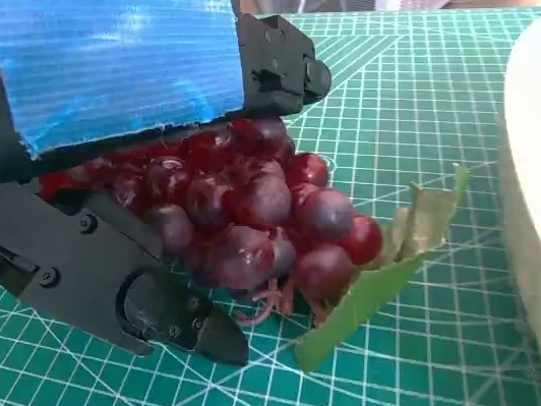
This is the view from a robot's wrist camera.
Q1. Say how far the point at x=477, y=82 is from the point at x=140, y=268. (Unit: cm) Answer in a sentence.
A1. Taking depth into account, the point at x=477, y=82 and the point at x=140, y=268 are 22.2 cm apart.

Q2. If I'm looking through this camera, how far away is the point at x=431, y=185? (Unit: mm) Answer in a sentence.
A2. Measured from the camera, the point at x=431, y=185 is 176 mm away.

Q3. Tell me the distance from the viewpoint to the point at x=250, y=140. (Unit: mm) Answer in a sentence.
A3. The depth of the point at x=250, y=140 is 132 mm.

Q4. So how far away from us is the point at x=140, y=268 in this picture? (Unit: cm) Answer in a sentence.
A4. In camera coordinates, the point at x=140, y=268 has a depth of 8.9 cm.

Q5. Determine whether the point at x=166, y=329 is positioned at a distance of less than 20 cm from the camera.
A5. yes

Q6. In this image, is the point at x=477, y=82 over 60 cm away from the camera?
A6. no

